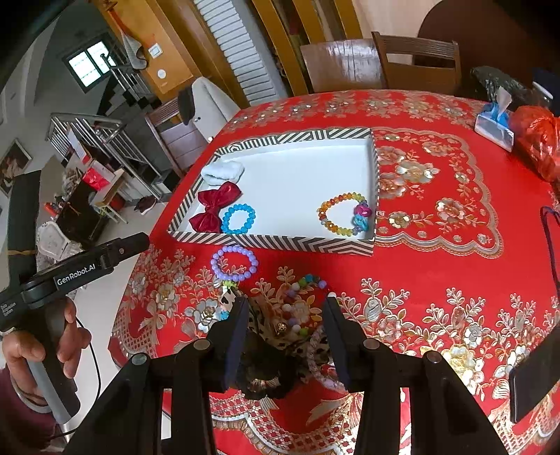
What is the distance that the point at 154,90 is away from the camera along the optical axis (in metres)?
0.89

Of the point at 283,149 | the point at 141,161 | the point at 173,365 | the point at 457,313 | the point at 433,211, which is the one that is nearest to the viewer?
the point at 173,365

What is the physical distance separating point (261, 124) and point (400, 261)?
1.628 ft

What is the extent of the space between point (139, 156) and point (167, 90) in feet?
3.92

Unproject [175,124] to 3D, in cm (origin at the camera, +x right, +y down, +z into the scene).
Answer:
(-54.1, -62.6, 86.5)

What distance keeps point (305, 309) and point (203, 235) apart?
0.590ft

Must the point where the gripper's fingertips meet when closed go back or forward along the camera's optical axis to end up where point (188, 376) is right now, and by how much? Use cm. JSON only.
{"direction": "back", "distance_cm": 6.9}

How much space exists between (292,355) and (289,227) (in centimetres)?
16.8

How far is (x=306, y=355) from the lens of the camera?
186 millimetres

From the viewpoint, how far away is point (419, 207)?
24.8 centimetres

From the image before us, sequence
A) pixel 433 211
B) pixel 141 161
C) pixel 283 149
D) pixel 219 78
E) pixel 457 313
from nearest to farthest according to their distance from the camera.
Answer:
1. pixel 457 313
2. pixel 433 211
3. pixel 283 149
4. pixel 219 78
5. pixel 141 161

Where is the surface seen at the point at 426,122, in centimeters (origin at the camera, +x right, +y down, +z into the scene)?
(31.1, -27.2, 32.9)

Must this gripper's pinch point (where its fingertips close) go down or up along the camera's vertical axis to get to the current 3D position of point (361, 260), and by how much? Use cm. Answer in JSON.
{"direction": "up", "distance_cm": 2.3}

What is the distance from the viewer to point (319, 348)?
0.18 metres

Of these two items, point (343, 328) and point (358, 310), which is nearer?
point (343, 328)

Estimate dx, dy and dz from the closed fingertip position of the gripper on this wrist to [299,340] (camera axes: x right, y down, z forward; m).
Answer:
(0.017, 0.059, 0.082)

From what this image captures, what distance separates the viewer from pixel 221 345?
81 mm

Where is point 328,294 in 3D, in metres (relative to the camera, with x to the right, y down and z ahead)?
(0.052, 0.052, 0.235)

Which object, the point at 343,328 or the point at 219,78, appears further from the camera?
the point at 219,78

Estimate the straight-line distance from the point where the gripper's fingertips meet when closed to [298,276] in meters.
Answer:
0.13

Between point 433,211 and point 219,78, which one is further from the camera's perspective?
point 219,78

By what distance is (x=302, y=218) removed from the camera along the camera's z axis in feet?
0.98

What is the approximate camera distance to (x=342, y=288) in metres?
0.23

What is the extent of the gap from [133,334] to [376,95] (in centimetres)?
79.6

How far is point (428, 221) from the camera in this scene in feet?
0.77

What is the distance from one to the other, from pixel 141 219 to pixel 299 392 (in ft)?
8.13

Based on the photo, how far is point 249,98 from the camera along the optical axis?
3.361 feet
